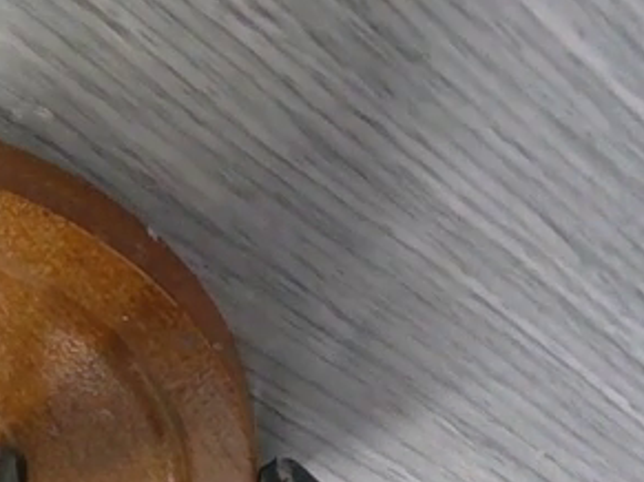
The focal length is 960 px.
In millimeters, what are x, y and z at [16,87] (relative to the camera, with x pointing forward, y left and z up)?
(114, 37, 19)

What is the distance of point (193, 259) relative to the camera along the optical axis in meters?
0.13

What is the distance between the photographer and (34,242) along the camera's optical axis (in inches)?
4.50

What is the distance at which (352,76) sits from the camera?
119 millimetres

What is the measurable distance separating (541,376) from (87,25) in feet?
0.27

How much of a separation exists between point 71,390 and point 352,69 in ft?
0.18

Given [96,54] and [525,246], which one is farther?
[525,246]

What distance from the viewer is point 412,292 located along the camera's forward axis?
136 millimetres

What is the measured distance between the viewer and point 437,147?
0.410ft

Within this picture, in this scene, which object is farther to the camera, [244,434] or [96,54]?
[244,434]

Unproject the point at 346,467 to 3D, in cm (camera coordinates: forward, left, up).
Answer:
(15.3, -0.4, -3.6)

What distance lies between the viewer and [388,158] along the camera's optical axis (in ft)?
0.41

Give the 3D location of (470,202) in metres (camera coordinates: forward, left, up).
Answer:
(0.130, -0.018, 0.005)

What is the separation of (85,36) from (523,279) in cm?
6.7

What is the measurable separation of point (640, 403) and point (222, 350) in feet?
0.21

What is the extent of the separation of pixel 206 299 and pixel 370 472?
44 mm

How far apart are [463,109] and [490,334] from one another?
35mm

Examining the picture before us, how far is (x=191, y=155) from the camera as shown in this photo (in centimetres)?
12.2

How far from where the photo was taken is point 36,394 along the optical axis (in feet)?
0.42

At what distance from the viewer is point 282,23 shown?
0.12 metres
